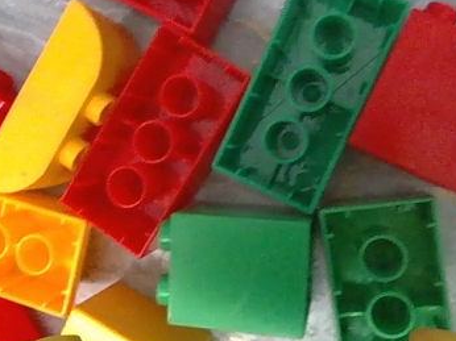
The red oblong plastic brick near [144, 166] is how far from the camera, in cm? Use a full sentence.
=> The red oblong plastic brick near [144, 166] sits 15.6cm from the camera.
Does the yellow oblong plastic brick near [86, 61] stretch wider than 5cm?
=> No.
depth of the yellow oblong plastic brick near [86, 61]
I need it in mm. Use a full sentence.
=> The distance between the lens and the yellow oblong plastic brick near [86, 61] is 146mm.
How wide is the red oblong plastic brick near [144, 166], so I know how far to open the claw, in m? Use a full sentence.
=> The real width of the red oblong plastic brick near [144, 166] is roughly 0.034m.
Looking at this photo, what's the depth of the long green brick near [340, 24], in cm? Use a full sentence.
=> Looking through the camera, the long green brick near [340, 24] is about 14.2cm away.
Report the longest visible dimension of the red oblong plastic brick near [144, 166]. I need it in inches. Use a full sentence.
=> The longest side of the red oblong plastic brick near [144, 166] is approximately 2.5in.
